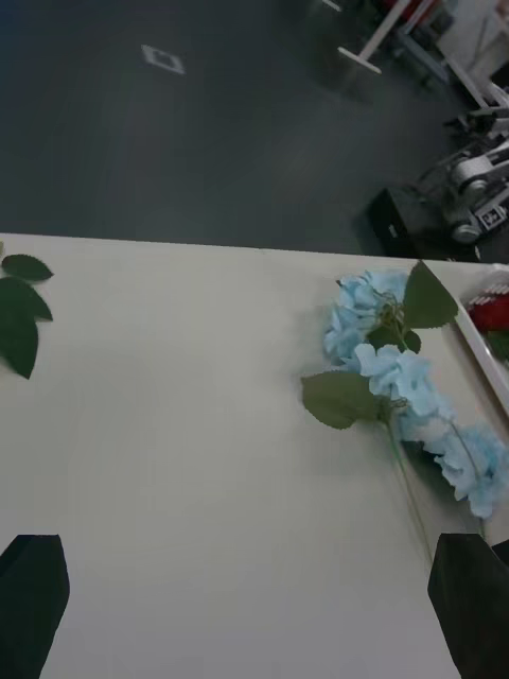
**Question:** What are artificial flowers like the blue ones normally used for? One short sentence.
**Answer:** They're normally used for decoration.

**Question:** The floor near 212,126 is how far from the camera?
**Answer:** It's roughly 2148 mm from the lens.

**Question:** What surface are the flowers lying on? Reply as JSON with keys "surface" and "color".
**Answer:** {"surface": "tabletop", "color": "white"}

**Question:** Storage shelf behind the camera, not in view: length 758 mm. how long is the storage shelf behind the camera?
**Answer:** 758 mm

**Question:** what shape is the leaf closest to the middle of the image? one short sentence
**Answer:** It's a broad oval that narrows to a point, with slightly toothed edges.

